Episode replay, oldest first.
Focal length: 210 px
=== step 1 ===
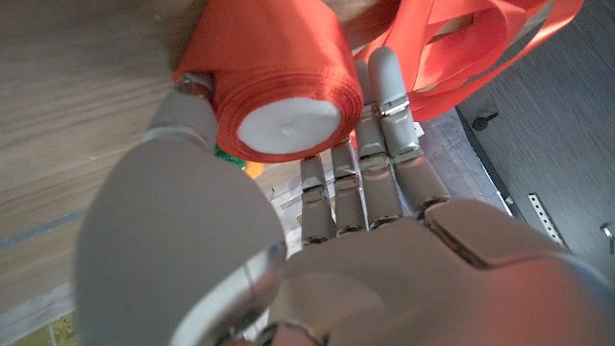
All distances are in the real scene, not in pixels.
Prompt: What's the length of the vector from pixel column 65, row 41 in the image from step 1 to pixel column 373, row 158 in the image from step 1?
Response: 11.9 cm

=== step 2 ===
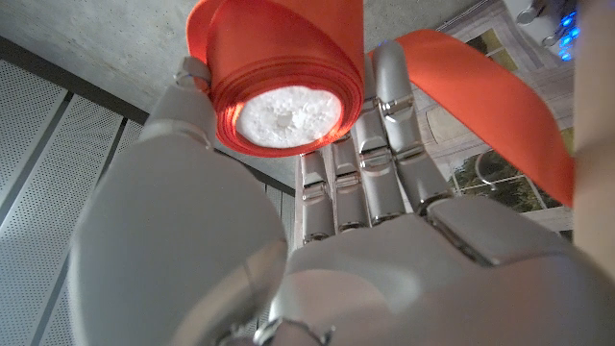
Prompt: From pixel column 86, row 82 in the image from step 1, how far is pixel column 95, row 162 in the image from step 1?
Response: 5.1 cm

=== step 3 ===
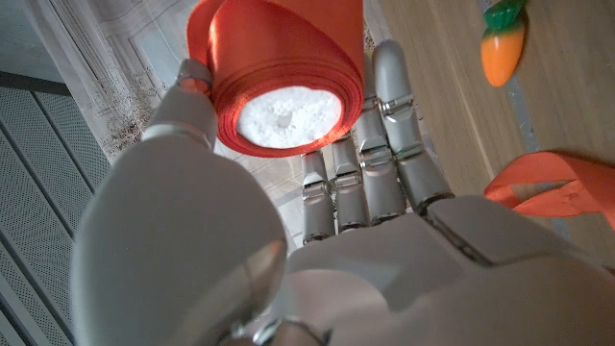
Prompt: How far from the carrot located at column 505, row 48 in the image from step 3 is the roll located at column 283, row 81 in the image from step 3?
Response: 30.8 cm

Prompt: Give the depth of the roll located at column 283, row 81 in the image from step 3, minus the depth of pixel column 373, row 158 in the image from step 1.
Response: -2.5 cm

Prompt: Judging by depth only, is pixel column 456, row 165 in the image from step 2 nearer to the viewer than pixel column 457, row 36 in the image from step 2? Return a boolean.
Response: true

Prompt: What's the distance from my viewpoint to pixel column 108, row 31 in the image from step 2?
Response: 79.4 cm

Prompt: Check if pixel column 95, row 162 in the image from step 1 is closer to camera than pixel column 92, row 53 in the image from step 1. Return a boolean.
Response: false

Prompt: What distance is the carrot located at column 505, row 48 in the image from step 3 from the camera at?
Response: 24.6 cm

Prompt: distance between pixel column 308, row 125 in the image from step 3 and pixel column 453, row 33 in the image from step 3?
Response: 38.3 cm

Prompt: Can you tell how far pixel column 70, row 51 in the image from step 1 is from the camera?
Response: 6.7 cm

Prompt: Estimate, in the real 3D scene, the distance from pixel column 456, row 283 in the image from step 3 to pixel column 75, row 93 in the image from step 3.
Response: 88.1 cm

